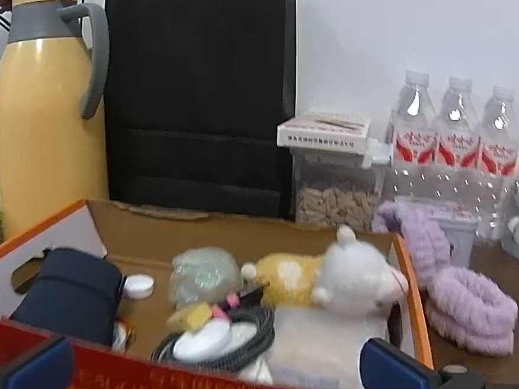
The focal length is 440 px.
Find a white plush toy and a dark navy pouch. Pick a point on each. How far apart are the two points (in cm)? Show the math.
White plush toy: at (361, 276), depth ≈ 27.7 cm
Dark navy pouch: at (76, 295), depth ≈ 31.1 cm
Gap in the image plane ≈ 19.9 cm
Depth gap = 31.1 − 27.7 = 3.4 cm
Distance = √(gap in the image plane² + depth gap²) = √(19.9² + 3.4²) = 20.2 cm
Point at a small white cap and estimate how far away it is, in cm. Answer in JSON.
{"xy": [139, 285], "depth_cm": 42.3}
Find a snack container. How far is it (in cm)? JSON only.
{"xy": [336, 175], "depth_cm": 49.7}
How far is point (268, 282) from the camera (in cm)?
33.9
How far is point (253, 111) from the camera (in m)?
0.511
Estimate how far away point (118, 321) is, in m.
0.355
